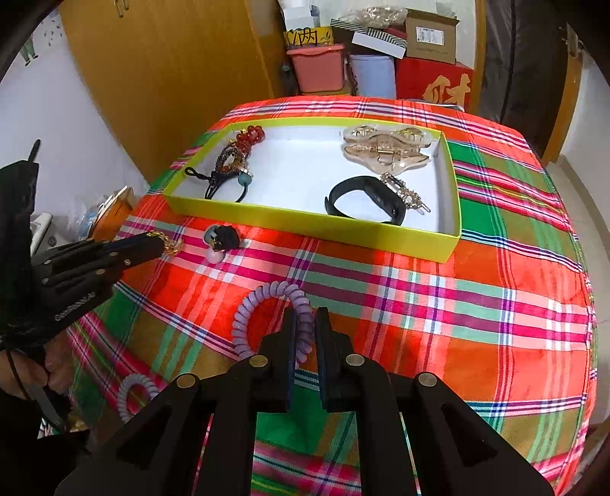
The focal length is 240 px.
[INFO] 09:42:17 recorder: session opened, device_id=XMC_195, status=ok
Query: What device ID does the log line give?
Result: The device ID in the log line is XMC_195.
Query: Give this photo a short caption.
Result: Sorting hair accessories on a plaid tablecloth
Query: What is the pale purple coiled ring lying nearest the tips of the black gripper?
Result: It is a spiral hair tie.
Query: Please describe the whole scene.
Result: A round table with a bright plaid cloth holds a shallow yellow-green box containing hair clips and hair ties, with more hair ties lying on the cloth. Black gripper jaws reach in from the bottom, and another black device with a hand near it is at the left. Behind the table are a wooden cabinet, a pink bin and a pile of boxes.
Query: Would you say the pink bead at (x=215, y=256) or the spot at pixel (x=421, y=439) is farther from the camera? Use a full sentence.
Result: Of the pink bead at (x=215, y=256) and the spot at pixel (x=421, y=439), the camera is farther from the pink bead at (x=215, y=256).
